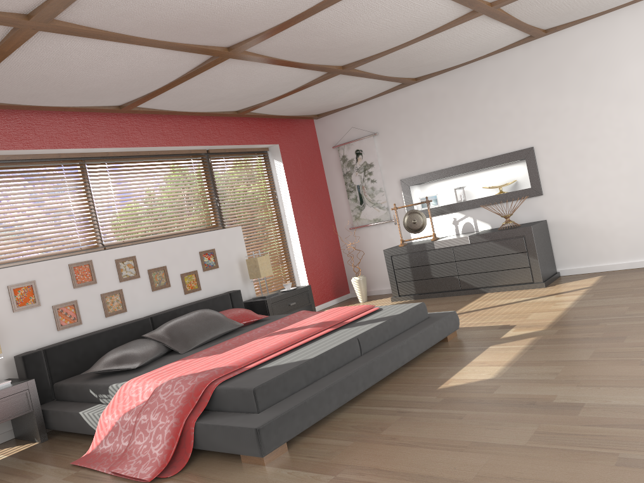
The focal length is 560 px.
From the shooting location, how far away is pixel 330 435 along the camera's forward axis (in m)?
2.78

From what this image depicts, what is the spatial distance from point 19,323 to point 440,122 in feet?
15.3

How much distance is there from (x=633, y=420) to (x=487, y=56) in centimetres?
437

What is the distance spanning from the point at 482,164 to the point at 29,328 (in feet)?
15.2

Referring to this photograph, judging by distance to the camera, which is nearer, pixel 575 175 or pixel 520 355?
pixel 520 355

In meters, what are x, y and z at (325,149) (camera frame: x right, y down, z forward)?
(0.05, -1.22, 7.41)

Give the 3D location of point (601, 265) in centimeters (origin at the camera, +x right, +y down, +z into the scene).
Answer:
(278, 24, 559)

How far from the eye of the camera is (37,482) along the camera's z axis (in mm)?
3002

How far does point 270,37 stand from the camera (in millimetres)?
3900

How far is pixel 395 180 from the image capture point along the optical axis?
6851 millimetres

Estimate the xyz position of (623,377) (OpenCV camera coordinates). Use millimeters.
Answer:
(1467, 662, 2736)

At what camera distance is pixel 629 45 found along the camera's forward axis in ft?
17.0

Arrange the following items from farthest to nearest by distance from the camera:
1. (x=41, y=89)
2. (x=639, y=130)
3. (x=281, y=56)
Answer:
(x=639, y=130) > (x=281, y=56) > (x=41, y=89)

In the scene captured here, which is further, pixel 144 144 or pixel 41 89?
pixel 144 144

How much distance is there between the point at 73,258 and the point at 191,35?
212 centimetres

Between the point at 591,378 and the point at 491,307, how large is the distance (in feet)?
7.17

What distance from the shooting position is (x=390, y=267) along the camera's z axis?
21.1 ft

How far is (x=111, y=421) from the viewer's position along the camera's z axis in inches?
127

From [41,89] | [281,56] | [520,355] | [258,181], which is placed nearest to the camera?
[520,355]

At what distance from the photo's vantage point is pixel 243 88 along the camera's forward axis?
4.85 m

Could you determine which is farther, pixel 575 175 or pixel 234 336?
pixel 575 175

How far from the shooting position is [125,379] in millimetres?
3649

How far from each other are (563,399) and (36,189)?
14.0ft
